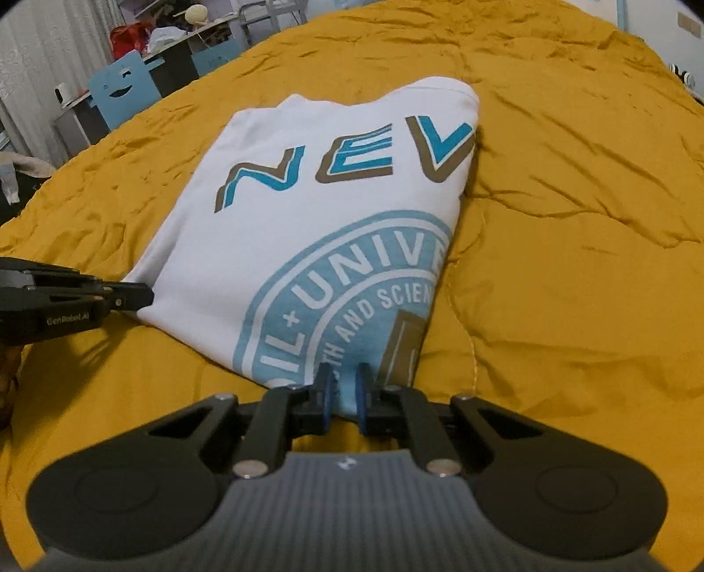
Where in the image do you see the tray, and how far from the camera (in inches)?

not in frame

Where in the image do you see the bedspread, and how far from the camera (in inches)?

(x=572, y=264), 6.5 inches

